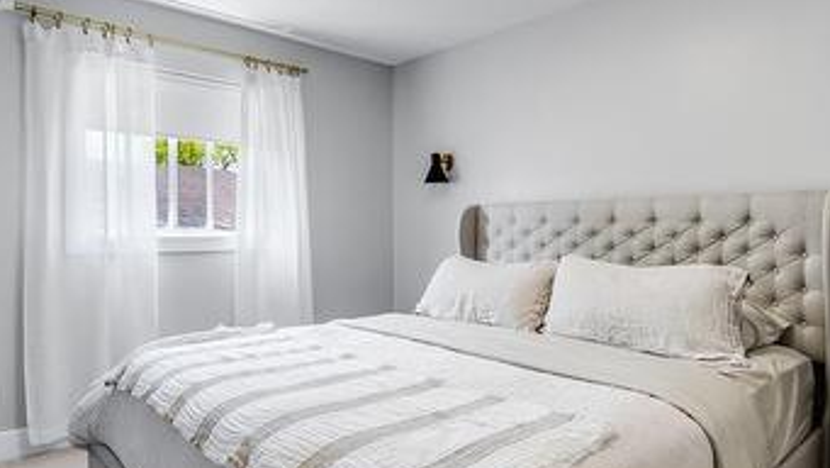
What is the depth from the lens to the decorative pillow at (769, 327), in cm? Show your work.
Opposite edges: (748, 297), (748, 350)
Physical span across the view ≈ 21.5 cm
Apparent span = 350 - 297 = 53 px
Focal length ≈ 540 px
Distance from the camera = focal length * physical span / apparent span = 540 * 21.5 / 53 = 219.1 cm
